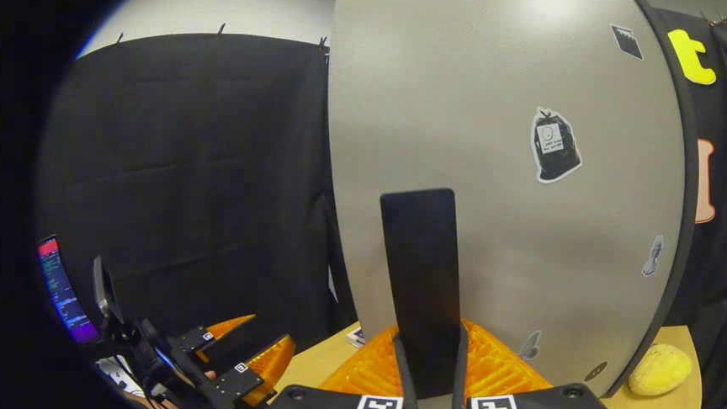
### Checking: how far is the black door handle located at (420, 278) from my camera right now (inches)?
4.2in.

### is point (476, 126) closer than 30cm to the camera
Yes.

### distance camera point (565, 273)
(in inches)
4.9in.

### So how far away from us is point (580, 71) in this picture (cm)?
10.8cm.

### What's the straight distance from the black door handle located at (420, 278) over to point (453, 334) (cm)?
3.8cm.

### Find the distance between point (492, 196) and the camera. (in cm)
12.8cm.

